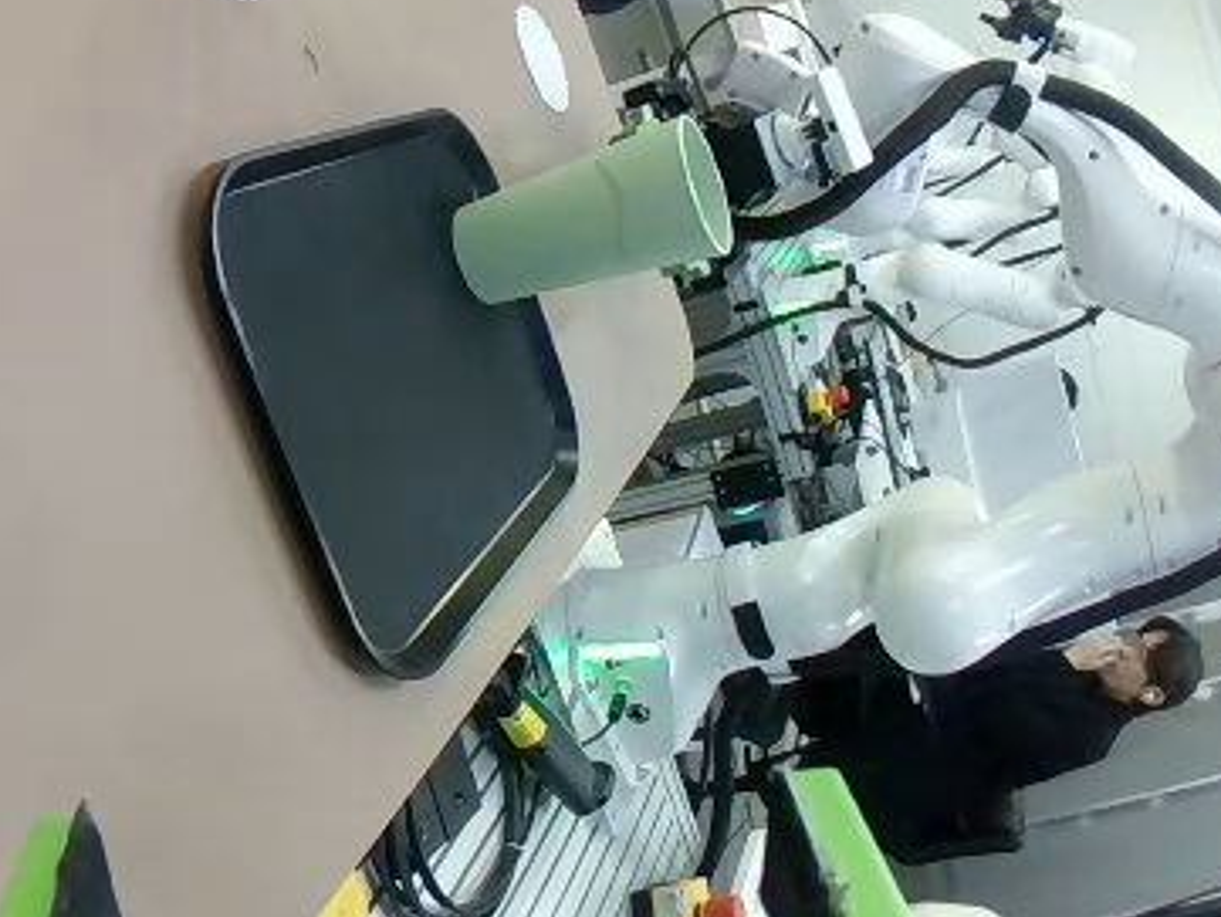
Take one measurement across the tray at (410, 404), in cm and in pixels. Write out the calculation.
Actual size ≈ 26.0 cm
Edge pixels: (318, 141), (482, 600)
Apparent size = √((482 - 318)² + (600 - 141)²) = 487 px
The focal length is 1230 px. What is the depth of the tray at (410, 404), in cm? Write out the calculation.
Depth = focal length × actual size / apparent size = 1230 × 26.0 / 487 = 65.7 cm
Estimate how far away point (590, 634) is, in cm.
109.9
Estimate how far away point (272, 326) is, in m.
0.556
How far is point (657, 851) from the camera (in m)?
1.208
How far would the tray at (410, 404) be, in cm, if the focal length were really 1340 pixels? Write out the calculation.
Depth = focal length × actual size / apparent size = 1340 × 26.0 / 487 = 71.5 cm
